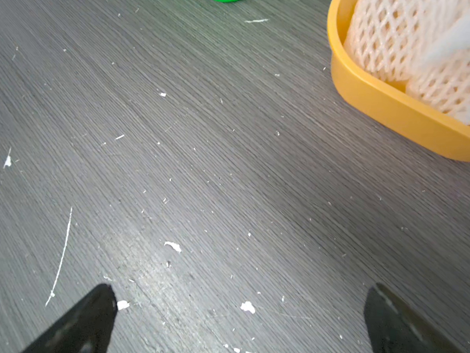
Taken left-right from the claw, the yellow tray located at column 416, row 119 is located 0.107 meters right.
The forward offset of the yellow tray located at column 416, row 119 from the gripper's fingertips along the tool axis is 0.093 meters.
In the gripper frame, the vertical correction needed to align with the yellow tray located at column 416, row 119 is 0.027 meters up.
